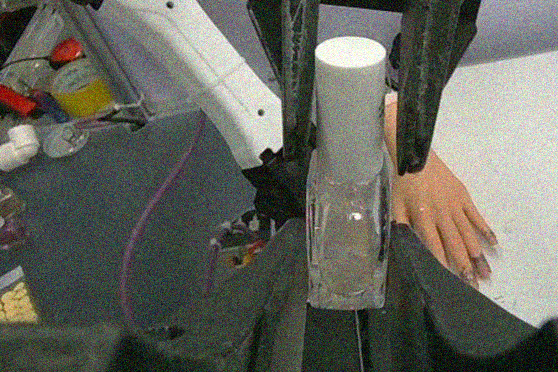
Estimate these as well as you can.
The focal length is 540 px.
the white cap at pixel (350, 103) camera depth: 11.5 cm
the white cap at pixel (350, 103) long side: 3.3 cm
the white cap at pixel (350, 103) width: 1.4 cm
